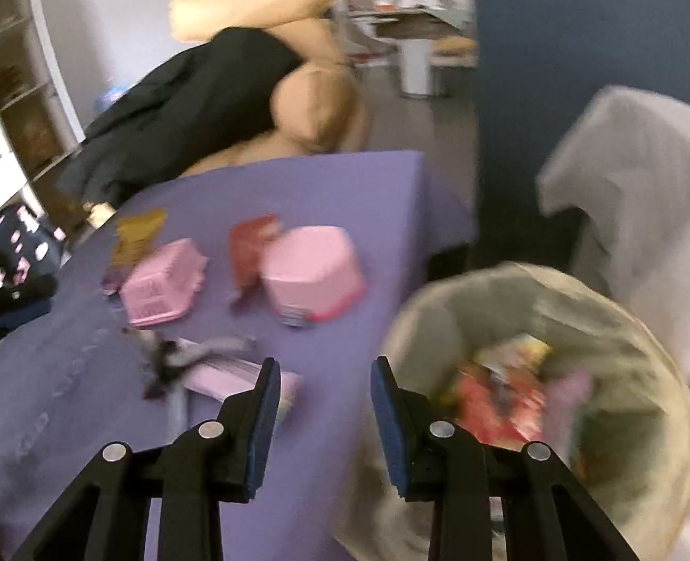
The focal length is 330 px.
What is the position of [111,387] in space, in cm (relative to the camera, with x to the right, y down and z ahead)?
(-18.1, 8.4, 19.9)

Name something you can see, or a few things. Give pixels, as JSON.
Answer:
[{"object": "lined trash bin", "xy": [643, 343]}]

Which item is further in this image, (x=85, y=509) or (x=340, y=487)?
(x=340, y=487)

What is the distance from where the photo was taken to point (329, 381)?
17.9cm

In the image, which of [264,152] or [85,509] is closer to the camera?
[85,509]

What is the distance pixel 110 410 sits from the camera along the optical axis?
0.600 feet

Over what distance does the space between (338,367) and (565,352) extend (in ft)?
0.651

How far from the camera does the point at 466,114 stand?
2.083m

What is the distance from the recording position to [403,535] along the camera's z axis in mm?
125

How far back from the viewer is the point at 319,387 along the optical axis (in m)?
0.177

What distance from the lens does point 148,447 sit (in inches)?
6.26

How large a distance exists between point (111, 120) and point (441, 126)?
191.9 centimetres

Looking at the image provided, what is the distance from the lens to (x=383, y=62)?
318.4 cm

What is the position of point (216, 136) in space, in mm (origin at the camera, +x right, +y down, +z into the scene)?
(-265, -306, 609)

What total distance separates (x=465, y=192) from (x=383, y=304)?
1.316 meters

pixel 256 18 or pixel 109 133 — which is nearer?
pixel 109 133

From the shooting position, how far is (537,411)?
0.563 ft

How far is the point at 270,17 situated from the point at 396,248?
1.004m
